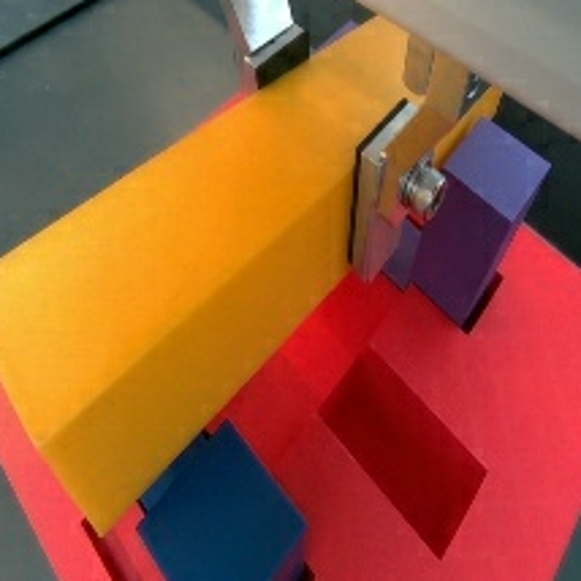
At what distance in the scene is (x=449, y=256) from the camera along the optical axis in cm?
17.7

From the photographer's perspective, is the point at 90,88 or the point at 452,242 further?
the point at 90,88

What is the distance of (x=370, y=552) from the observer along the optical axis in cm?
15.2

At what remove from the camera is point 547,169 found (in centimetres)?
15.7

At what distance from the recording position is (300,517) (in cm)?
10.6

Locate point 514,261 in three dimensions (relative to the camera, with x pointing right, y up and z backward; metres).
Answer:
(0.111, 0.011, -0.206)

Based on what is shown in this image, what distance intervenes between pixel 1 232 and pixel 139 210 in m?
0.238

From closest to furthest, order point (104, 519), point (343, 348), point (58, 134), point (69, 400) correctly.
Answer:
point (69, 400) → point (104, 519) → point (343, 348) → point (58, 134)

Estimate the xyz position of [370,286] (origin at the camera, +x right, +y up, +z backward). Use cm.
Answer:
(4.0, 0.2, -21.2)

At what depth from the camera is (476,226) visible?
0.160 meters

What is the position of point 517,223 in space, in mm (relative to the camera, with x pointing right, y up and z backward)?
(89, 20, -164)

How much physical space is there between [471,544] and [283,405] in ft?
0.274

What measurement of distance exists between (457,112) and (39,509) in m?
0.172

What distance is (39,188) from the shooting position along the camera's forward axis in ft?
0.970

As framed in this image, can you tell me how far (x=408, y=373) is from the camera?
18.2 centimetres

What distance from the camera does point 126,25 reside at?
37.4 centimetres

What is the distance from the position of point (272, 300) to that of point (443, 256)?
9.9 centimetres

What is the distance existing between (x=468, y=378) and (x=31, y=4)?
40.4cm

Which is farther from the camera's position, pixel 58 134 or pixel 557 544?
pixel 58 134

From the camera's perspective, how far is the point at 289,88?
0.127 metres

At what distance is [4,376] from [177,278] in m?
0.034

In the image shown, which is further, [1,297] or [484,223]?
[484,223]

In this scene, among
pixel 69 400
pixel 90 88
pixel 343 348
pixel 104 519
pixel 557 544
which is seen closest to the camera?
pixel 69 400
